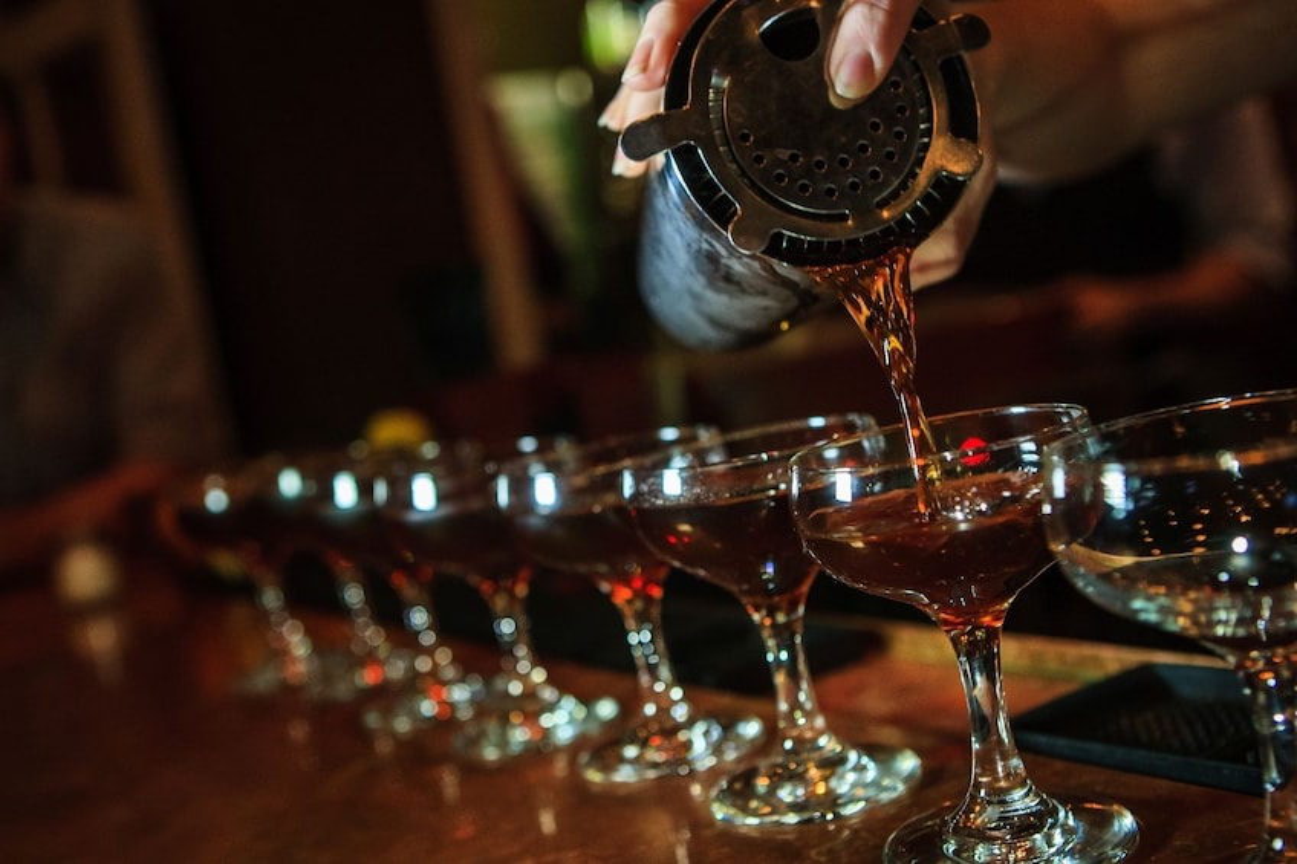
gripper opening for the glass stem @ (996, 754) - 0.013 metres
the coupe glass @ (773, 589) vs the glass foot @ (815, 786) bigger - the coupe glass
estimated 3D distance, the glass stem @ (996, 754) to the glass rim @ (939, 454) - 0.094 metres
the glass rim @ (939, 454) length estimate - 0.088 metres
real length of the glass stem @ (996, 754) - 0.070 metres
